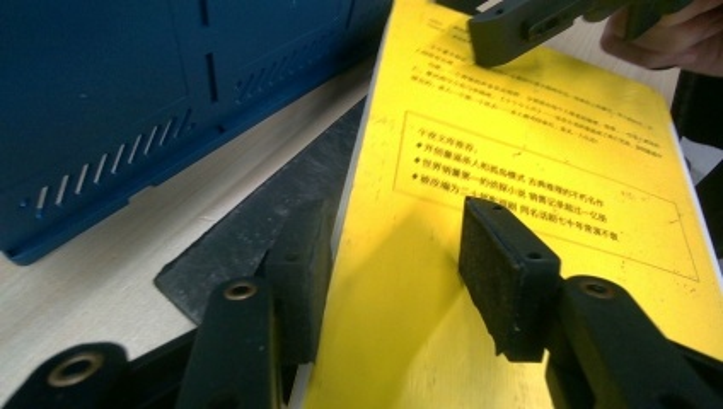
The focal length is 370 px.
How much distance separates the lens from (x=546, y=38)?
14.3cm

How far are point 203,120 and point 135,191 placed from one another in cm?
3.9

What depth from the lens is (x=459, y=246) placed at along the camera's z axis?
0.096 m

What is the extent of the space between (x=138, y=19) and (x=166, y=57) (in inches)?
0.65

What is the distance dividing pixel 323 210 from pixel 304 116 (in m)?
0.112

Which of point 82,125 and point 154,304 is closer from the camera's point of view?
point 82,125

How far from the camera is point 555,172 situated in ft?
0.430

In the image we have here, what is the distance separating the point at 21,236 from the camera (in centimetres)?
12.1

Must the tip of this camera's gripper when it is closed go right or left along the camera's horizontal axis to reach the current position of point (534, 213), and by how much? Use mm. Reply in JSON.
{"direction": "right", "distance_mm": 44}

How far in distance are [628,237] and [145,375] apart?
143mm

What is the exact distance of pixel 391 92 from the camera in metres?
0.123

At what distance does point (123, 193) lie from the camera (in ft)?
0.460

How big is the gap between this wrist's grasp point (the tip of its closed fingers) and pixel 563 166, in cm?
7.1

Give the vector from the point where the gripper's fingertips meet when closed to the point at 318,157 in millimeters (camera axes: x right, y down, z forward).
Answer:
(-25, -24, 19)

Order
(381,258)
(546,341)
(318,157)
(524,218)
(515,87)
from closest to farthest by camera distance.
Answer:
(546,341), (381,258), (524,218), (318,157), (515,87)

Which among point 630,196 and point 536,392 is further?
point 630,196

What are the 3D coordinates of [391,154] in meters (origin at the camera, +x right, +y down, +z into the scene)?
(0.008, -0.014, 0.106)

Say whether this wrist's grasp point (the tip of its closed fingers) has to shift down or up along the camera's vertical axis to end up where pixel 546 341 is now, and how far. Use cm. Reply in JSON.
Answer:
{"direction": "down", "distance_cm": 1.8}

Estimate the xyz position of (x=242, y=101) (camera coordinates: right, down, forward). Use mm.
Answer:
(-53, -46, 165)

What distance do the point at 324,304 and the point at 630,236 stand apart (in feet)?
0.361

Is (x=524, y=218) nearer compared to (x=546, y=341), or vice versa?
(x=546, y=341)

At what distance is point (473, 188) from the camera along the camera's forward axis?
11.1cm

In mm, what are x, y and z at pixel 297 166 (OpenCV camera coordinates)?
(-22, -13, 128)

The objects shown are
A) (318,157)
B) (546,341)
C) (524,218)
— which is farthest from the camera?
(318,157)

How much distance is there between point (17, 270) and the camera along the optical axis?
12.6cm

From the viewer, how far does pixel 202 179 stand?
0.158 metres

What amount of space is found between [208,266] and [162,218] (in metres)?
0.055
